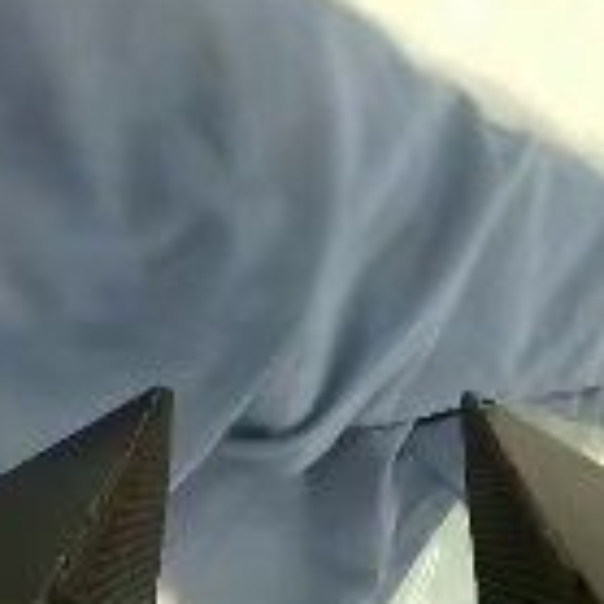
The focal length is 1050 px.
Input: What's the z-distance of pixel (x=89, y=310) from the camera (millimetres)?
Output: It's roughly 299 mm from the lens.
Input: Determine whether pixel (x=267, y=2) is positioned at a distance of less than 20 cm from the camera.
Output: No
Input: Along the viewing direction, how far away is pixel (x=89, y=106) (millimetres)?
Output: That's 283 mm.
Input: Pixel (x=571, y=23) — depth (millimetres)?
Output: Approximately 413 mm.
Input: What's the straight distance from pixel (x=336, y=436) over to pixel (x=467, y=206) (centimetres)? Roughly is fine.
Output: ~10 cm
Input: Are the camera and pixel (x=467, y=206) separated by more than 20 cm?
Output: Yes
